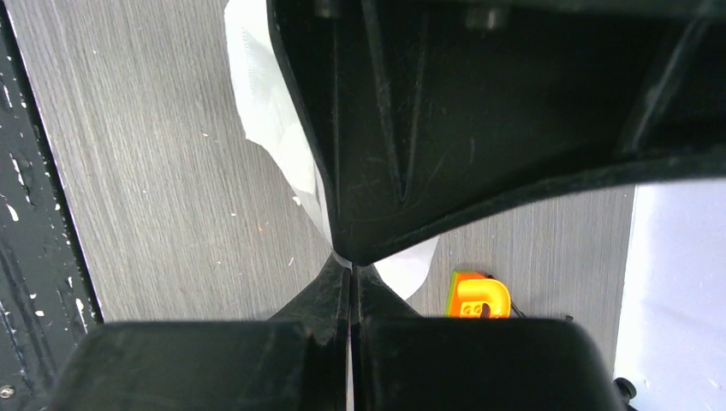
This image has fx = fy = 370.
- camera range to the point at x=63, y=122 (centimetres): 29
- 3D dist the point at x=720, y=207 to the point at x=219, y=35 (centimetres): 64
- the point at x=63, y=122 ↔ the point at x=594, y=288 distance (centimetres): 69
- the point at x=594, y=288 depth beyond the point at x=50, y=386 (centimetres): 24
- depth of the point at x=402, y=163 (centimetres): 8
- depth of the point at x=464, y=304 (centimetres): 45
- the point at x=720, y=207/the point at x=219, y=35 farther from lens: point at x=720, y=207
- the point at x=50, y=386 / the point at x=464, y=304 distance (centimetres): 42
